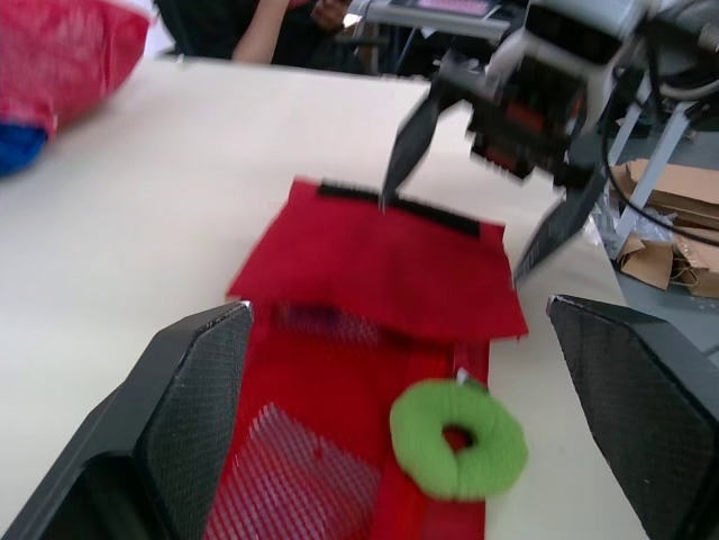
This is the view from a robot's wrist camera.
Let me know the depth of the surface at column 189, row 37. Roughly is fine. ~91 centimetres
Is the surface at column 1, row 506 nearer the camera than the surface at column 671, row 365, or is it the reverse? The surface at column 671, row 365
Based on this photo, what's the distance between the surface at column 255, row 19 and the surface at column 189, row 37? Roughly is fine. ~14 centimetres
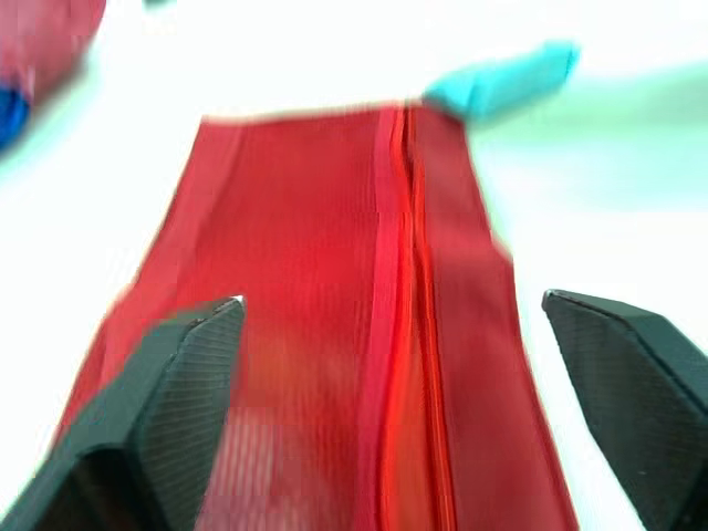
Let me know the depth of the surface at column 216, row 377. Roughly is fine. ~8 centimetres
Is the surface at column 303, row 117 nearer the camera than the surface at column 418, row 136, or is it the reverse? The surface at column 418, row 136
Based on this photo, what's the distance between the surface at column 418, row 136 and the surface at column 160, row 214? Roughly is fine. ~16 centimetres
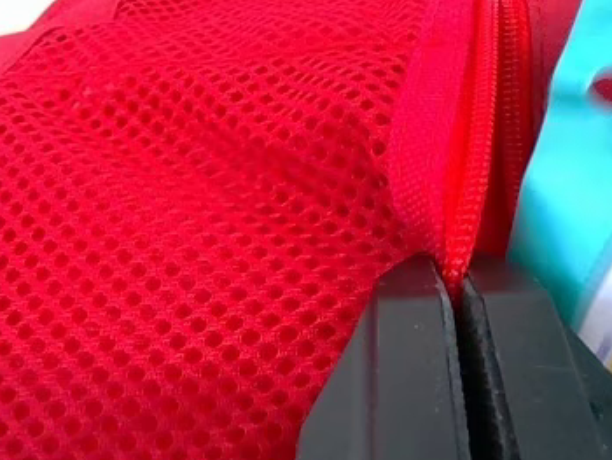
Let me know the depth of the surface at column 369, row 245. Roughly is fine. ~11 centimetres
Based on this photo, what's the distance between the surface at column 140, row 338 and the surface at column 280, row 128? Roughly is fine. ~4 centimetres
